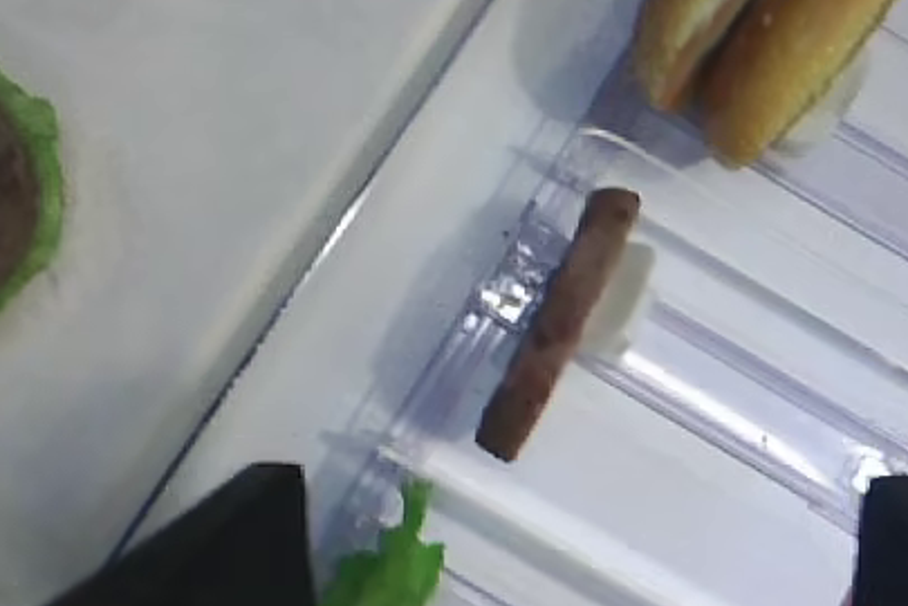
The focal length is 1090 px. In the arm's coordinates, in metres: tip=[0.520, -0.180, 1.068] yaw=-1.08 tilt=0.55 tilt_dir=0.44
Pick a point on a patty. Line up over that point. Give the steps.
Patty: pixel (559, 324)
Going straight down, the gripper lands at: (563, 498)
Error right in the image ~ -0.003 m
Error up in the image ~ 0.047 m
Image right, in the arm's axes = (cos(yaw), sin(yaw)) = (cos(-1.08), sin(-1.08)) = (0.471, -0.882)
Image up, in the arm's axes = (-sin(yaw), cos(yaw)) = (0.882, 0.471)
Move = error right * image right + error up * image up = -0.003 * (0.471, -0.882) + 0.047 * (0.882, 0.471) = (0.040, 0.025) m
Goal = tip + move = (0.520, -0.180) + (0.040, 0.025) = (0.560, -0.155) m
Length of the move = sqrt(0.040**2 + 0.025**2) = 0.047 m
Lined up before moving (within 0.02 m)? 0.047 >= 0.02, so no
